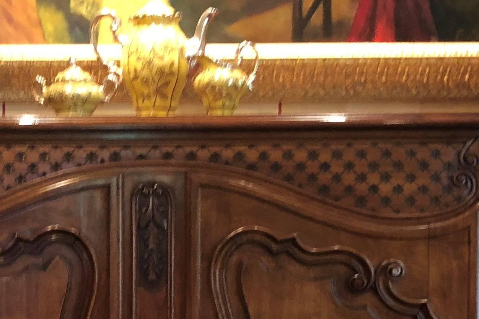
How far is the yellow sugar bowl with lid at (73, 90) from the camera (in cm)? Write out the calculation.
Opposite edges: (35, 80), (121, 80)
True span ~ 17.6 cm
Span in pixels = 121 - 35 = 86 px
Focal length ~ 1010 px
Depth = focal length * true span / span in pixels = 1010 * 17.6 / 86 = 206.7 cm
